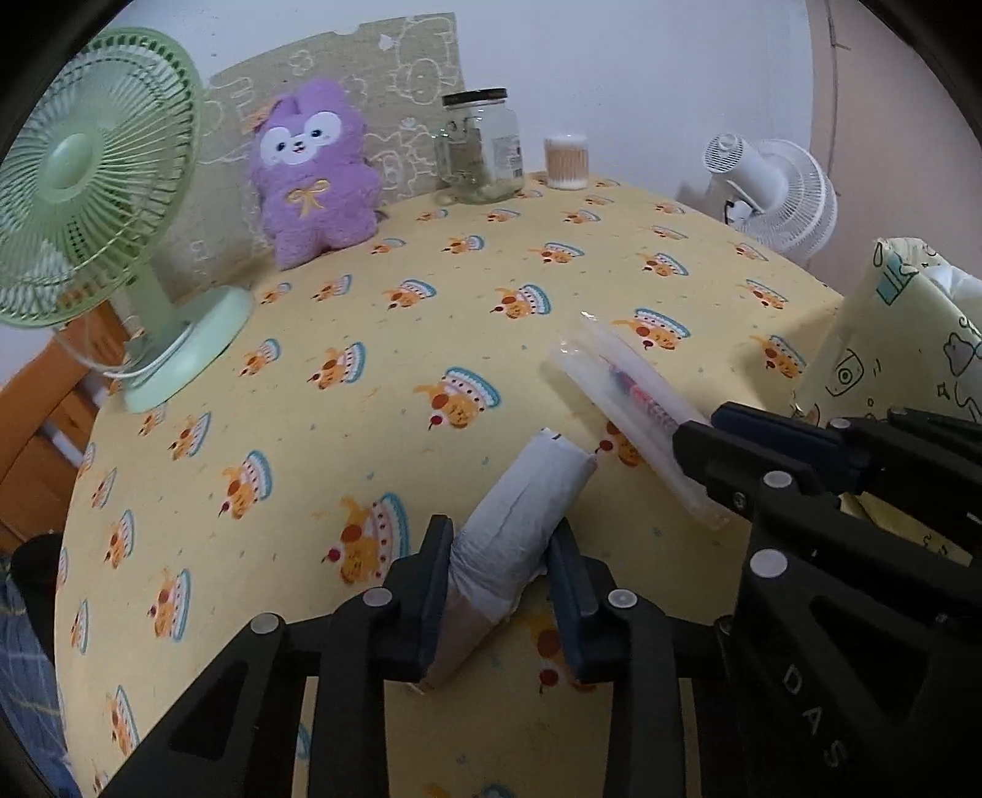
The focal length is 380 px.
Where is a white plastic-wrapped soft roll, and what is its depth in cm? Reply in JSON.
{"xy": [496, 555], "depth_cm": 10.9}
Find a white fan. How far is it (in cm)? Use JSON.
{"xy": [768, 203], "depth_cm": 46.0}
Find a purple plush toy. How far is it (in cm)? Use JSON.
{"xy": [315, 181], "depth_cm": 28.5}
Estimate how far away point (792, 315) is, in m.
0.199
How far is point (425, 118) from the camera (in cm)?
36.4
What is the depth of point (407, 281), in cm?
26.6
